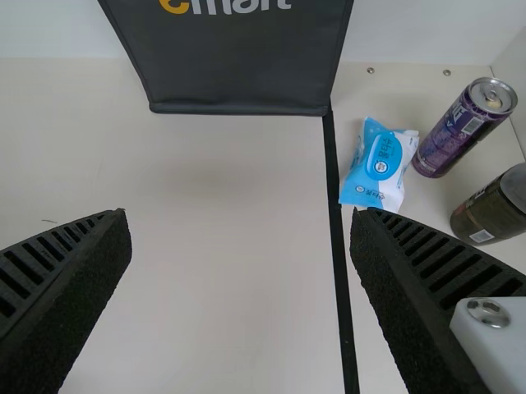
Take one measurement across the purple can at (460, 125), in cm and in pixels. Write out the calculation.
Real size ≈ 5.4 cm
Opposite edges: (447, 112), (477, 142)
Size in pixels = √((477 − 447)² + (142 − 112)²) = 42 px
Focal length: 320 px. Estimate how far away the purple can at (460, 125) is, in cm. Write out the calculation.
Depth = focal length × real size ÷ size in pixels = 320 × 5.4 ÷ 42 = 41.1 cm
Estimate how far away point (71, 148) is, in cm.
51.4
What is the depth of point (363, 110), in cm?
55.7
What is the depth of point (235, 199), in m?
0.480
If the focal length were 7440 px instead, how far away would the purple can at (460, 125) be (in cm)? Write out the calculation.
Depth = focal length × real size ÷ size in pixels = 7440 × 5.4 ÷ 42 = 956.6 cm
